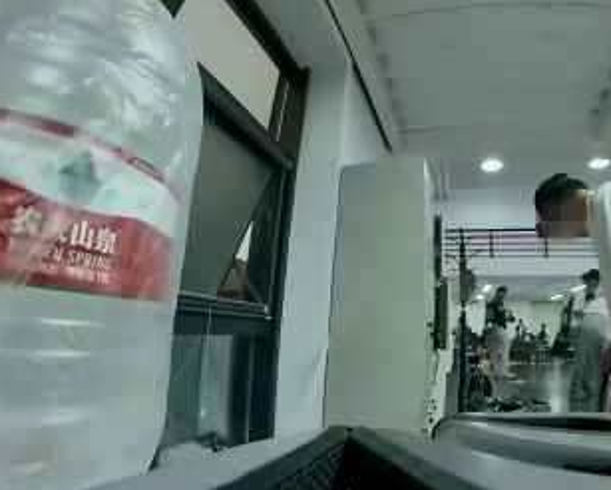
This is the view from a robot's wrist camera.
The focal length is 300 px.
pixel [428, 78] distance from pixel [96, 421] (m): 2.60
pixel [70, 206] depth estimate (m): 0.16
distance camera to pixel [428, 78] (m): 2.07
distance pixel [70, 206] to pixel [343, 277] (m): 1.21
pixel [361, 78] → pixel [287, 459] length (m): 2.26
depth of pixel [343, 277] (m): 1.32
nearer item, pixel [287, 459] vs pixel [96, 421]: pixel [287, 459]
